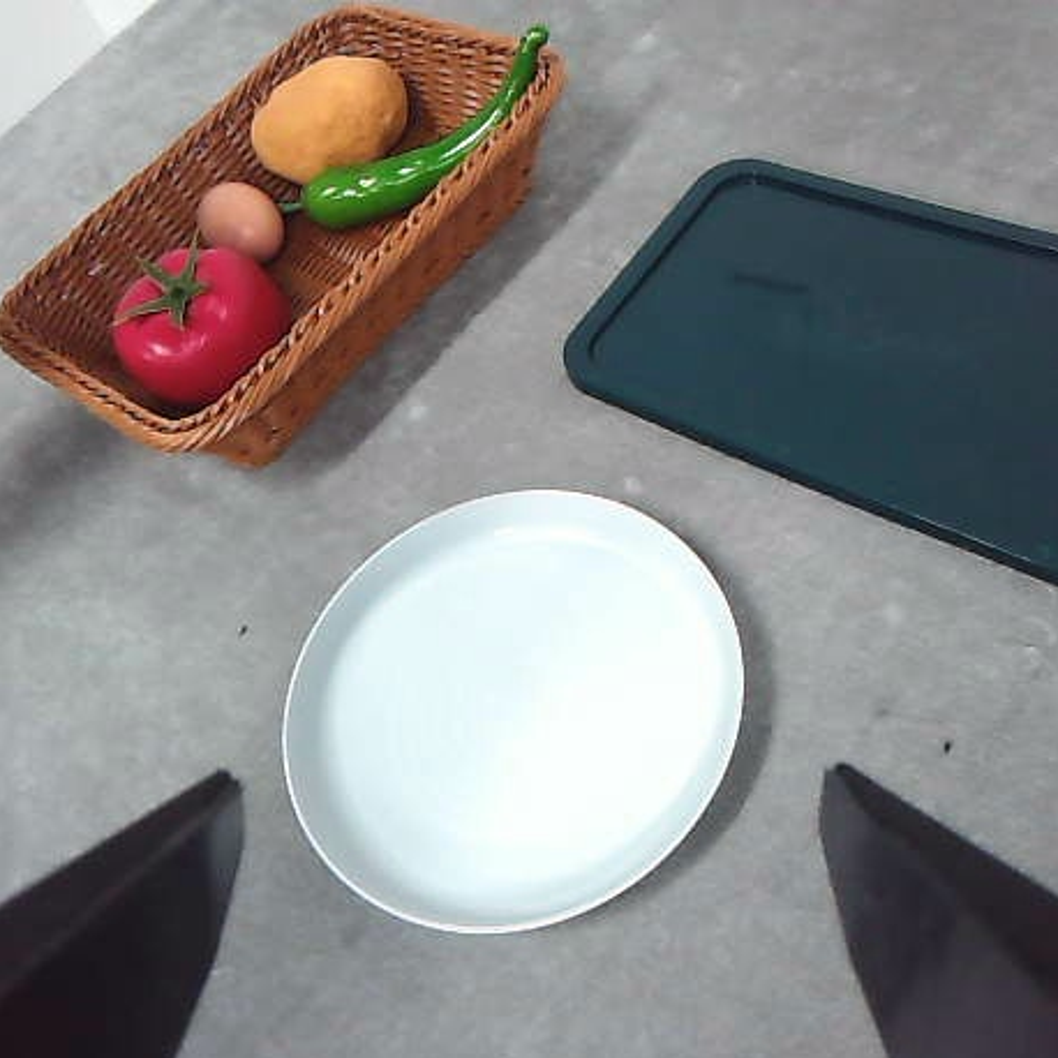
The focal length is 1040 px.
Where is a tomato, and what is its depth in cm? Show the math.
Location: (197, 322)
Edge pixels: (135, 377), (251, 261)
Apparent size = sqrt((251 - 135)^2 + (377 - 261)^2) = 164 px
Physical size: about 8.3 cm
Distance = focal length * physical size / apparent size = 1040 * 8.3 / 164 = 52.6 cm
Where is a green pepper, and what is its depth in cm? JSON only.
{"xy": [345, 195], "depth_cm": 56.9}
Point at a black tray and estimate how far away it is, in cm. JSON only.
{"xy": [1012, 391], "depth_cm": 43.5}
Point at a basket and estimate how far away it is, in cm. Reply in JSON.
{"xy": [356, 282], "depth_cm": 49.5}
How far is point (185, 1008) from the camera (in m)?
0.107
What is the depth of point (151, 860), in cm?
9.8
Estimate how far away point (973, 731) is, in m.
0.370
